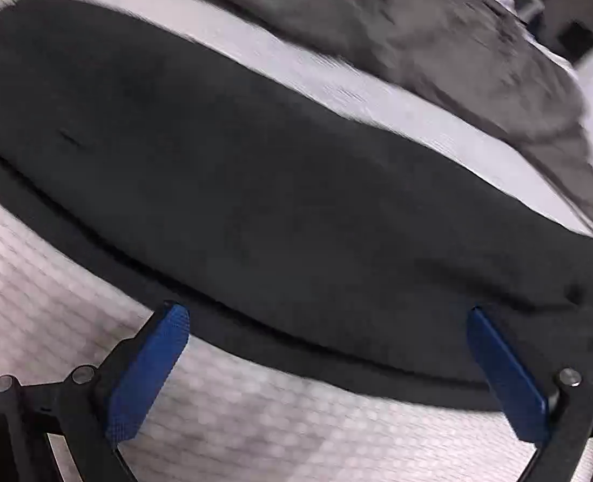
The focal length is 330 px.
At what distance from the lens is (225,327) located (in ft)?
0.547

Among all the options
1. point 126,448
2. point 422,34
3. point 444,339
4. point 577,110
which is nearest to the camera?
point 126,448

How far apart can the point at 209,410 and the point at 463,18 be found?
2.030 ft

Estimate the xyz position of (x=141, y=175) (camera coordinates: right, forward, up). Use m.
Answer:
(-0.093, 0.183, 0.037)

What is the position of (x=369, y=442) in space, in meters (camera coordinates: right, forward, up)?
(0.039, 0.165, -0.118)

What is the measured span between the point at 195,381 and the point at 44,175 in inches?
5.54

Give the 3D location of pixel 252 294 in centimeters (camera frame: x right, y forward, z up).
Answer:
(-2.4, 18.0, -2.9)

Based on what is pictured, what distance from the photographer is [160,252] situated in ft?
0.551

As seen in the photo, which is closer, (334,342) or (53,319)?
(53,319)

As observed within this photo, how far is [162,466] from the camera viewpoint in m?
0.117

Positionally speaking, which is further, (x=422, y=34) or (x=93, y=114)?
(x=422, y=34)

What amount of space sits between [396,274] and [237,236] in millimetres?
116

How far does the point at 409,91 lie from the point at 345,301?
35.2 centimetres

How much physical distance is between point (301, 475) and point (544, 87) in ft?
2.552

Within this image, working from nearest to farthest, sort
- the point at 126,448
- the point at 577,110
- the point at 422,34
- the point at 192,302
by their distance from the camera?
the point at 126,448
the point at 192,302
the point at 422,34
the point at 577,110

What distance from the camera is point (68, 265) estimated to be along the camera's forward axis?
0.463 feet

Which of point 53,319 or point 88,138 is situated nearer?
point 53,319

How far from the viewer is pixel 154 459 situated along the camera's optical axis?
11.7 centimetres

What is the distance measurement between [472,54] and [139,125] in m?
0.513

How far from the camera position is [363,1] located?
1.145ft

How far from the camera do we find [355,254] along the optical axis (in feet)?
0.734

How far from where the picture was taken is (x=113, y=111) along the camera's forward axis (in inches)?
7.58

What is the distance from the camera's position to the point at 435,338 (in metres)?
0.219
